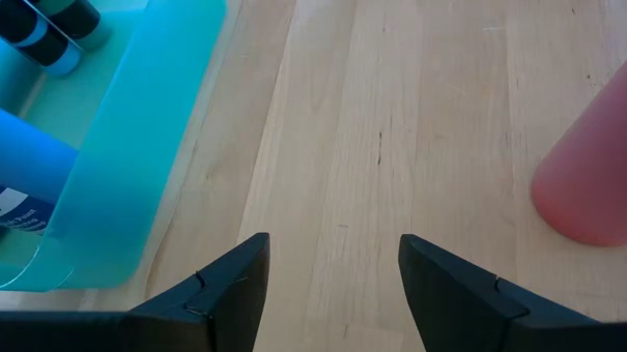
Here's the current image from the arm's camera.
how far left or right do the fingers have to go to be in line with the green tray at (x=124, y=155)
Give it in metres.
0.105 left

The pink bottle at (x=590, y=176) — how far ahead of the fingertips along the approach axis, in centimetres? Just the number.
1.7

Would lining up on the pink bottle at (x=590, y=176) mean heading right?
Yes

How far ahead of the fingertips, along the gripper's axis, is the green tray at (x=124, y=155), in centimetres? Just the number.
7.7

